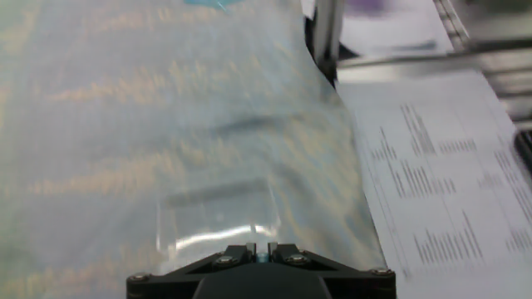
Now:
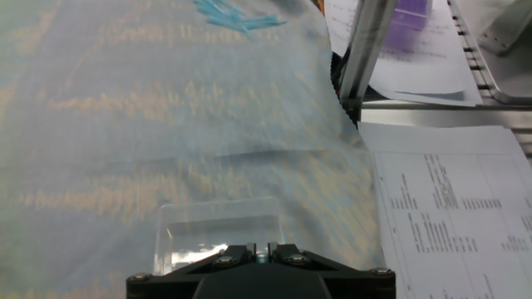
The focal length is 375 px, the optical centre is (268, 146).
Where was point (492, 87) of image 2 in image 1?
[462, 33]
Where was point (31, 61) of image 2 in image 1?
[20, 60]
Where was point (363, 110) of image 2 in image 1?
[339, 70]
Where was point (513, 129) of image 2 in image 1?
[484, 73]
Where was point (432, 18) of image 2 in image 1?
out of view
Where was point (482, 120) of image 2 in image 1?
[455, 67]
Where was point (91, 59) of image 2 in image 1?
[76, 52]
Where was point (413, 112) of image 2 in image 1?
[389, 67]
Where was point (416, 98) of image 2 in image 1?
[390, 53]
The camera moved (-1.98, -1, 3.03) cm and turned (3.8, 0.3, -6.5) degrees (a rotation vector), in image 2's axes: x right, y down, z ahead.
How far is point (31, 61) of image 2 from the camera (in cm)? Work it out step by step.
Same point in image 1: (20, 60)
Lens distortion: small
Without the rotation = (20, 60) rotated by (-3.8, -0.3, 6.5) degrees = (31, 58)
Shift in y = 58 - 61 = -3 px, too small to triangulate
Estimated depth ≈ 53.5 cm
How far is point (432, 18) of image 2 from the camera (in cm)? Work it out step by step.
Same point in image 1: out of view, so can't triangulate
Estimated depth ≈ 64.2 cm
